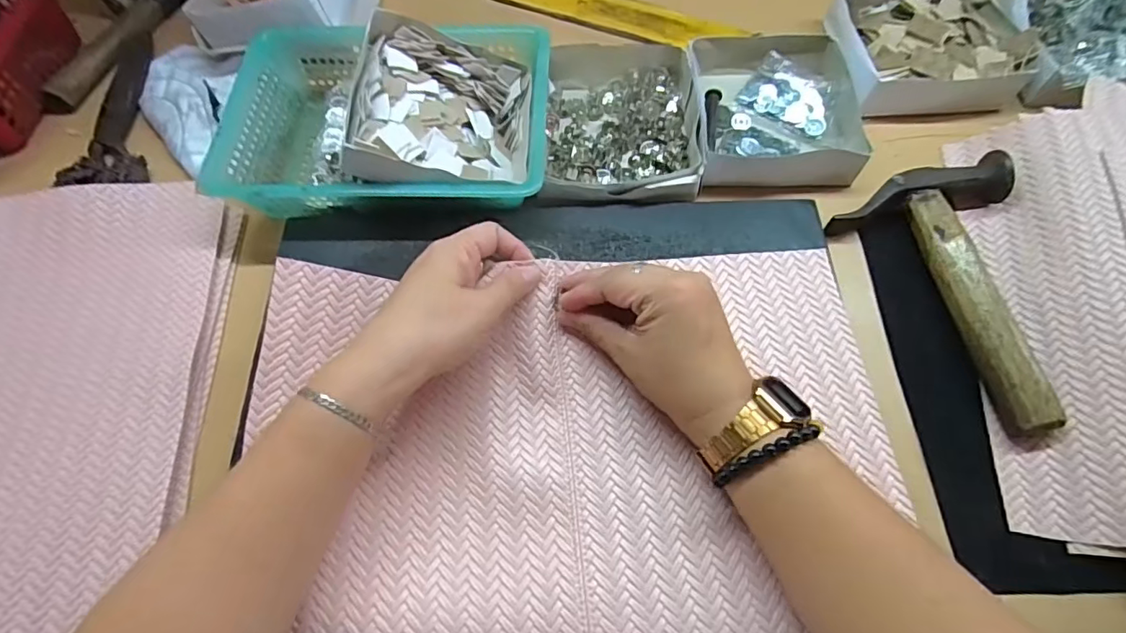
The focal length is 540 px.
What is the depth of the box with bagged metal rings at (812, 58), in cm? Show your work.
Endpoints: (701, 108), (860, 109)
True size ≈ 13.7 cm
Apparent size = √((860 - 701)² + (109 - 108)²) = 159 px
Distance from the camera = focal length · true size / apparent size = 540 · 13.7 / 159 = 46.5 cm
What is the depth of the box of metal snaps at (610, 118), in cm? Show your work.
Endpoints: (547, 123), (700, 123)
True size ≈ 12.9 cm
Apparent size = 700 - 547 = 153 px
Distance from the camera = focal length · true size / apparent size = 540 · 12.9 / 153 = 45.5 cm
